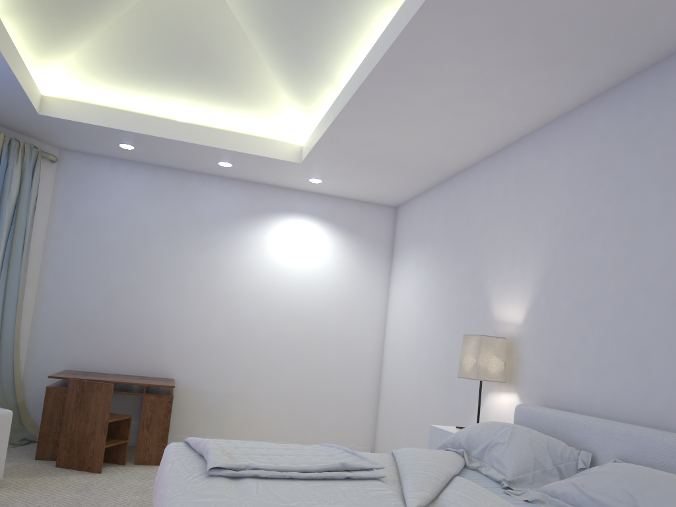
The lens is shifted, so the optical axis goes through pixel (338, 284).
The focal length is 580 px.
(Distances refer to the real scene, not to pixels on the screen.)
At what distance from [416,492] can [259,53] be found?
3.44 meters

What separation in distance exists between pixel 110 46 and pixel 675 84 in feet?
11.8

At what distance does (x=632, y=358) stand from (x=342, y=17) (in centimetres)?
237

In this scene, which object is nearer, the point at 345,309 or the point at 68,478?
the point at 68,478

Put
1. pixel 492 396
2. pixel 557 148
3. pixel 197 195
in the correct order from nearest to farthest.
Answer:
pixel 557 148 → pixel 492 396 → pixel 197 195

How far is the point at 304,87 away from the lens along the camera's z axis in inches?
168

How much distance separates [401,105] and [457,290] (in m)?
1.53

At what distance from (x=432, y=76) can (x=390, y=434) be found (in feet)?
10.9

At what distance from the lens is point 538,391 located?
131 inches

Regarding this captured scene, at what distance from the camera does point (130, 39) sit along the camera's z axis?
4.15 metres

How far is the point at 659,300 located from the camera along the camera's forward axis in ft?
8.42

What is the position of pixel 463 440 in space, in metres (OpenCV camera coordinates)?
(0.64, 0.80, 3.00)

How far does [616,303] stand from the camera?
9.25ft

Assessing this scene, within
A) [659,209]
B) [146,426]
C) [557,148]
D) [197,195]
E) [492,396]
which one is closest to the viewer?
[659,209]

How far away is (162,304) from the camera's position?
5.25 m

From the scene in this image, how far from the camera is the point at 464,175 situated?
4.57 metres

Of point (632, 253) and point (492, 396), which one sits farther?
point (492, 396)

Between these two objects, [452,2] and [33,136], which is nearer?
[452,2]

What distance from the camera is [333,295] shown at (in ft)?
18.7

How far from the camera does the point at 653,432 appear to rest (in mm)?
2315

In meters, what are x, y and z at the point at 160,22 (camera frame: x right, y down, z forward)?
(-1.23, -1.83, 4.07)

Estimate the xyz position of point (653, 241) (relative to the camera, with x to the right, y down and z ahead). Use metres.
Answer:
(1.43, -0.19, 2.64)

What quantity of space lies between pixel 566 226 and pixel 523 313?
0.60 meters
